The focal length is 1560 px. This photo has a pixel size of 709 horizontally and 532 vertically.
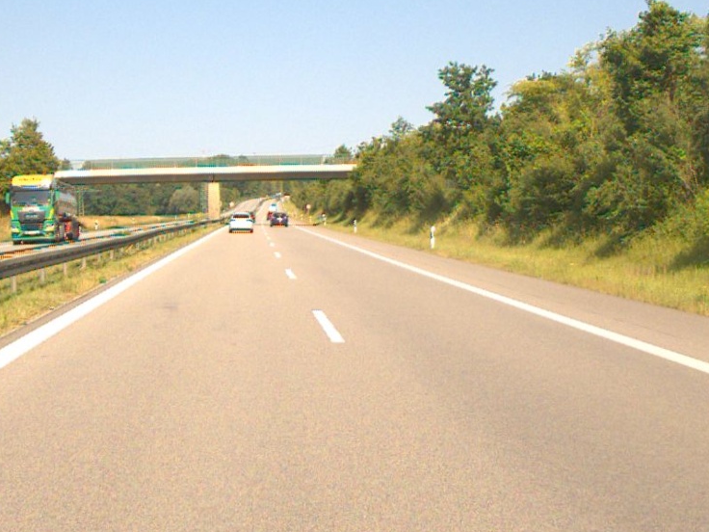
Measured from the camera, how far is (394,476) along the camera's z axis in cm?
911

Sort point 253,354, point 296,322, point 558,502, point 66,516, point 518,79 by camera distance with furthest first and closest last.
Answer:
1. point 518,79
2. point 296,322
3. point 253,354
4. point 558,502
5. point 66,516

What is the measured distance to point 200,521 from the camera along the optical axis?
7.74 metres

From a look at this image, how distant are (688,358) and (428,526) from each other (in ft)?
32.2

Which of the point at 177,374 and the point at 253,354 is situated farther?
the point at 253,354

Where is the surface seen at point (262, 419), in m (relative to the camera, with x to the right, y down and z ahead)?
(-0.68, 1.08, 11.55)

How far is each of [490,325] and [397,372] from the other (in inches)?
261

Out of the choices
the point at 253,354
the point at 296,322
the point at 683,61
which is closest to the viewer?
the point at 253,354

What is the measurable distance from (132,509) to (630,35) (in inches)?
1692

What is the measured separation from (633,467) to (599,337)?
10104mm

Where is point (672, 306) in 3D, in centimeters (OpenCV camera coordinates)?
(537, 65, 2649)

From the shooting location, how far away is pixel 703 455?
32.9ft

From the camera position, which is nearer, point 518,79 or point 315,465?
point 315,465

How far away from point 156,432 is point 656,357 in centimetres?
783

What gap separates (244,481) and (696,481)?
103 inches

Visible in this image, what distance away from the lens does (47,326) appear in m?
20.3

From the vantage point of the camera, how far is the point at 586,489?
28.5 ft

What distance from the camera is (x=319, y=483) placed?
8.81 m

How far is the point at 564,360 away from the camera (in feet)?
53.8

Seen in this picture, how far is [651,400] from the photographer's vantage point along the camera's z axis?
1300cm

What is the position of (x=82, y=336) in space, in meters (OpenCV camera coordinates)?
(-3.28, 0.82, 18.68)

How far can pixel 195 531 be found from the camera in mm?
7464

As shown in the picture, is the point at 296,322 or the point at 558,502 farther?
the point at 296,322
